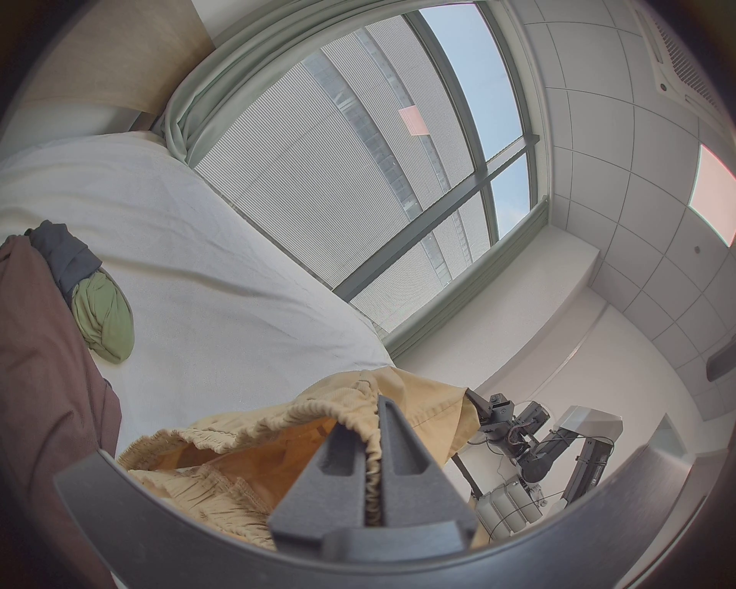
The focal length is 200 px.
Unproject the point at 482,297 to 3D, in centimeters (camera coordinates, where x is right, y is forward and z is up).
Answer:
(130.0, 204.7, -3.8)

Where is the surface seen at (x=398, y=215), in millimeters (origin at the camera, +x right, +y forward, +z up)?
(239, 1458, 605)

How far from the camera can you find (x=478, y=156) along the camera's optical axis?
132.7 centimetres

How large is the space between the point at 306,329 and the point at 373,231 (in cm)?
100.4

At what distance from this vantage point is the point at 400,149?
1.139 m

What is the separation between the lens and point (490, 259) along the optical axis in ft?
6.064

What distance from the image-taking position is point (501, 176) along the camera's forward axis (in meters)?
1.532

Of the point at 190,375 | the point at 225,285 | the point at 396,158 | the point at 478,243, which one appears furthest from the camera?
the point at 478,243

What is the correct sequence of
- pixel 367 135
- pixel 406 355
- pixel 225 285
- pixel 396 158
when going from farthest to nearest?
pixel 406 355
pixel 396 158
pixel 367 135
pixel 225 285

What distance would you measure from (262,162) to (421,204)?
1172mm

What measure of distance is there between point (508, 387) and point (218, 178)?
3.280 meters

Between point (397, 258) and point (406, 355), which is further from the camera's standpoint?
point (406, 355)

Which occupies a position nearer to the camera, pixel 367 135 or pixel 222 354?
pixel 222 354

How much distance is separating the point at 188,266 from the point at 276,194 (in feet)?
2.746

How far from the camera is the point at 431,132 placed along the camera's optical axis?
112.9cm

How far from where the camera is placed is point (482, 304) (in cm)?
201.5

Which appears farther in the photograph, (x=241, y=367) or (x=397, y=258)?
(x=397, y=258)

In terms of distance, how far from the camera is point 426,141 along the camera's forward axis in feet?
3.816

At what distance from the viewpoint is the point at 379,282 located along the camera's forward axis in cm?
162.3

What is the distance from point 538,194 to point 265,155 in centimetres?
290.5

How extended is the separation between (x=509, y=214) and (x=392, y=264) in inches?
62.18

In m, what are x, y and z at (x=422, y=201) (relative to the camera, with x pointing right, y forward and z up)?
(0.438, 1.457, 0.739)

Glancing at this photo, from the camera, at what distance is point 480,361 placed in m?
1.744
